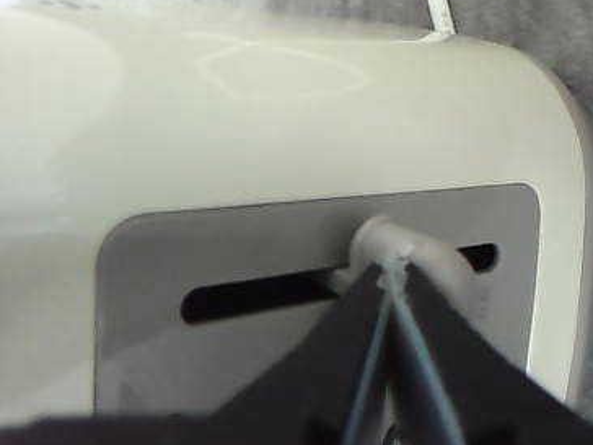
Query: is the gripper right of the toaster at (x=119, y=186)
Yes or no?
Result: Yes.
